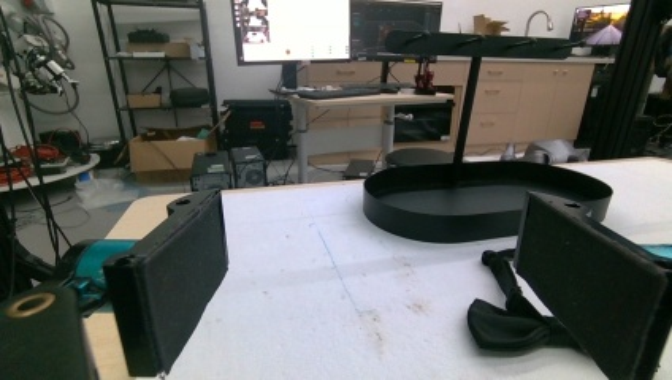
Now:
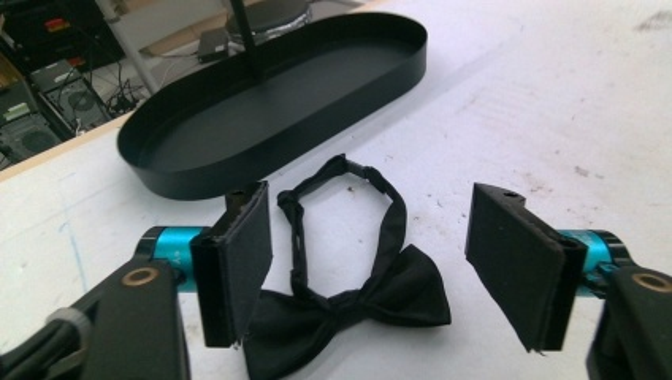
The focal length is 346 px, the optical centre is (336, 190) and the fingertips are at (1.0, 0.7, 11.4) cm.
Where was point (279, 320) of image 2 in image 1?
[496, 316]
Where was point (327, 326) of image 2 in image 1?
[542, 331]
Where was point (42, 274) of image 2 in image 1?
[301, 244]
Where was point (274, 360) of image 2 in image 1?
[494, 339]
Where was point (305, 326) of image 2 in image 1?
[519, 329]
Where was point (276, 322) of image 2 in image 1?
[496, 316]
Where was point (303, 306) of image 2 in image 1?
[516, 315]
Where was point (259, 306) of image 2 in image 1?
[479, 305]
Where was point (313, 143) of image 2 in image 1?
[507, 232]
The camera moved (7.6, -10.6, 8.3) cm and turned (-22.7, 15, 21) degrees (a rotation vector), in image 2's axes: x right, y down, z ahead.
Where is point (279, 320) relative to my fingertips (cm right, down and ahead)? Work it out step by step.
In image 1: (496, 316)
Lens distortion: small
Without the rotation = (496, 316) rotated by (22.7, -15, -21) degrees = (400, 130)
Disparity in y = 130 - 320 = -190 px
Pixels from centre = 130 - 190 = -60 px
Depth = (focal length * move down - pixels from centre * move ahead) / disparity = (346 * (-10.6) - (-60) * 8.3) / (-190) = (-3667.6 - (-498)) / (-190) = -3169.6 / (-190) = 16.7 cm
Right of the camera = (x - centre x) * depth / focal length = (279 - 336) * 16.7 / 346 = -2.8 cm
Down from the camera = (y - centre y) * depth / focal length = (320 - 190) * 16.7 / 346 = 6.3 cm
Offset = (right, down, depth) - fingertips = (-2.8, 6.3, 16.7) - (1.0, 0.7, 11.4) = (-3.8, 5.6, 5.3) cm
Would the fingertips close on that exact spot? no
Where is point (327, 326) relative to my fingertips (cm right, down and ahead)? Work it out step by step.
In image 1: (542, 331)
Lens distortion: small
Without the rotation = (542, 331) rotated by (22.7, -15, -21) degrees = (437, 127)
Disparity in y = 127 - 326 = -199 px
Pixels from centre = 127 - 190 = -63 px
Depth = (focal length * move down - pixels from centre * move ahead) / disparity = (346 * (-10.6) - (-63) * 8.3) / (-199) = (-3667.6 - (-522.9)) / (-199) = -3144.7 / (-199) = 15.8 cm
Right of the camera = (x - centre x) * depth / focal length = (327 - 336) * 15.8 / 346 = -0.4 cm
Down from the camera = (y - centre y) * depth / focal length = (326 - 190) * 15.8 / 346 = 6.2 cm
Offset = (right, down, depth) - fingertips = (-0.4, 6.2, 15.8) - (1.0, 0.7, 11.4) = (-1.4, 5.5, 4.4) cm
Would the fingertips close on that exact spot? no
